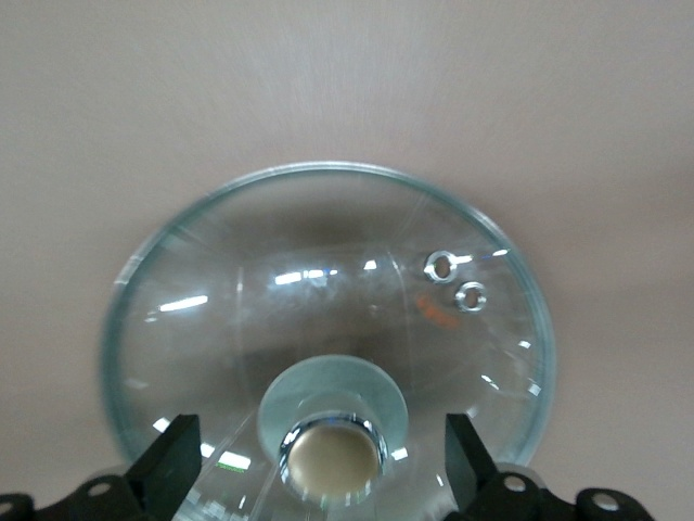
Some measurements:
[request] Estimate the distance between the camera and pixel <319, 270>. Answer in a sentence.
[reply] That's 21.2 cm.
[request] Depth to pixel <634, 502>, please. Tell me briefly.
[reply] Approximately 9.6 cm.
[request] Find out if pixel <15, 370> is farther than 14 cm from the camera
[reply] Yes.
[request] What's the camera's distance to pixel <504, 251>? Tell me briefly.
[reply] Roughly 21.4 cm from the viewpoint.
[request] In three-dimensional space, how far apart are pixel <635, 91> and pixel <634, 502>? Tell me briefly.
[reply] Close to 18.5 cm.
